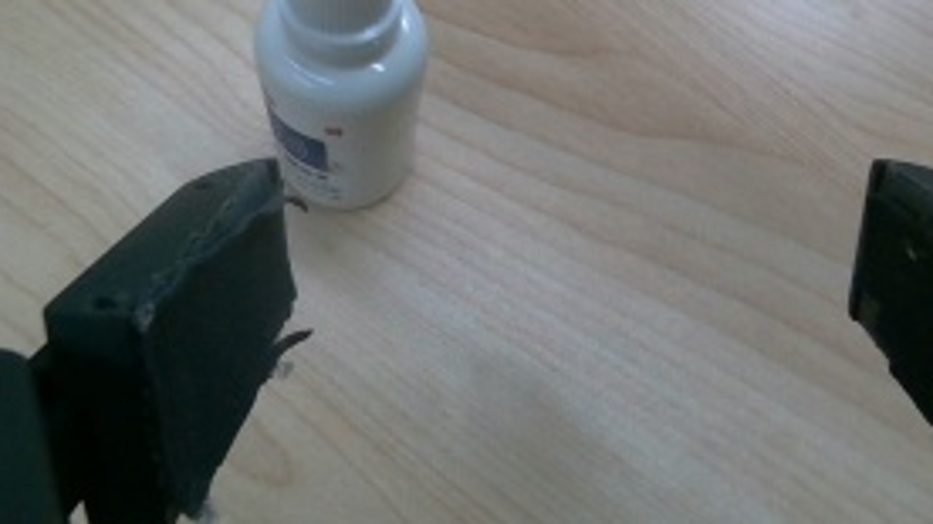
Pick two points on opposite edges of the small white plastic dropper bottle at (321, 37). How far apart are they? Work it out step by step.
True size ≈ 2.9 cm
Edges: (259, 29), (426, 53)
Apparent size = √((426 − 259)² + (53 − 29)²) = 169 px
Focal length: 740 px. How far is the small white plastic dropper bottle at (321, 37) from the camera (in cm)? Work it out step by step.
Distance from the camera = focal length × true size ÷ apparent size = 740 × 2.9 ÷ 169 = 12.7 cm
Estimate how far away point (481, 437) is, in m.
0.152
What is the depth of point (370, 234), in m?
0.166
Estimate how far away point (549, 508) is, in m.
0.148
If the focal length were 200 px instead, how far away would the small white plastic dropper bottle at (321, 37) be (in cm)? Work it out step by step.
Distance from the camera = focal length × true size ÷ apparent size = 200 × 2.9 ÷ 169 = 3.4 cm
